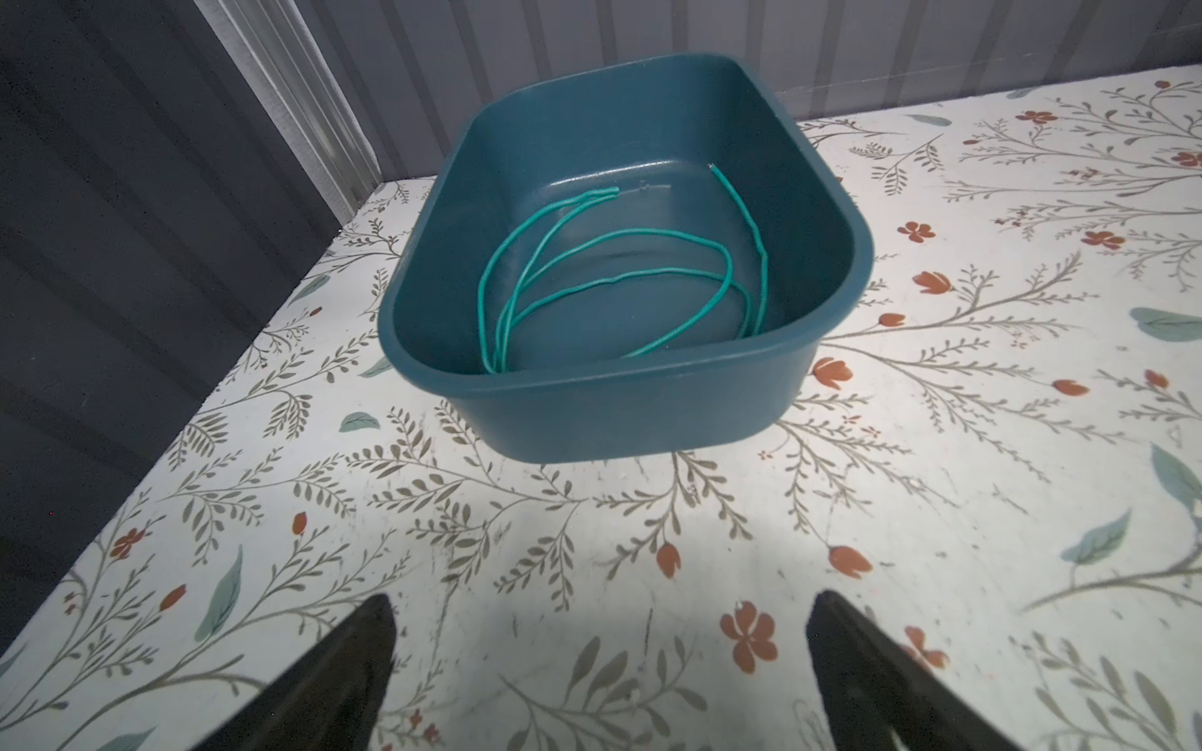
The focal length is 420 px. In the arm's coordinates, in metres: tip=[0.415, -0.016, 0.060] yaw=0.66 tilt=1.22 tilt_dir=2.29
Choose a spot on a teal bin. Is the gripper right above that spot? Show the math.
Teal bin: pixel (631, 126)
Spot straight below the gripper: (625, 666)
Error right in the image ≈ 0.025 m
Error up in the image ≈ 0.283 m
Image right, in the arm's axes = (cos(yaw), sin(yaw)) = (cos(0.66), sin(0.66)) = (0.790, 0.613)
Image up, in the arm's axes = (-sin(yaw), cos(yaw)) = (-0.613, 0.790)
Move = error right × image right + error up × image up = 0.025 × (0.790, 0.613) + 0.283 × (-0.613, 0.790) = (-0.154, 0.239) m
Target = tip + move = (0.415, -0.016) + (-0.154, 0.239) = (0.261, 0.223) m
Length of the move = √((-0.154)² + 0.239²) = 0.284 m
Lined up (within 0.02 m)? 0.284 ≥ 0.02, so no
